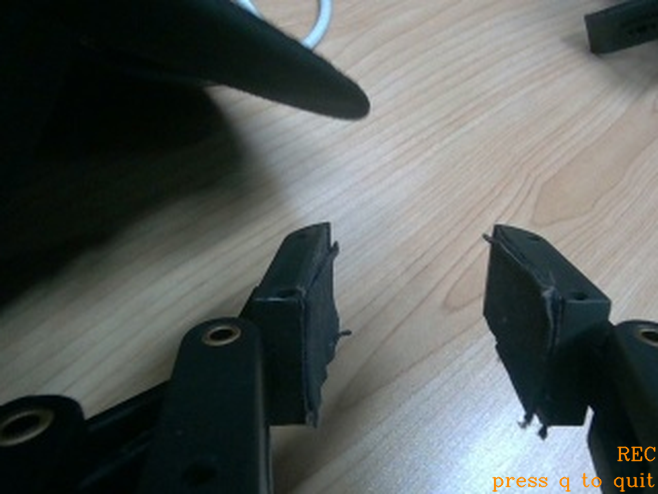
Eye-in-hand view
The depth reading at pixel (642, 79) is 25 centimetres.
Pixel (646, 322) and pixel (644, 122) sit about 21 centimetres from each other.
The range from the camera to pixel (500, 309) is 9 centimetres.
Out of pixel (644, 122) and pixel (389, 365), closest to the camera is pixel (389, 365).
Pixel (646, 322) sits 7 centimetres from the camera.
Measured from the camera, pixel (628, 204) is 19 centimetres away.
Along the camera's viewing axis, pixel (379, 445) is 13 centimetres out.
